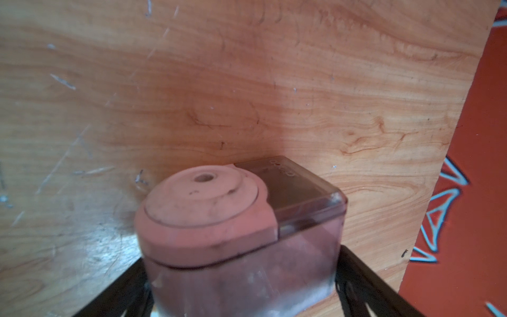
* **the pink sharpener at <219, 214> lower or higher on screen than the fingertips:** Higher.
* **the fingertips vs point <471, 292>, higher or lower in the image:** Higher.
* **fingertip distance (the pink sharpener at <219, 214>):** 1.8 inches.
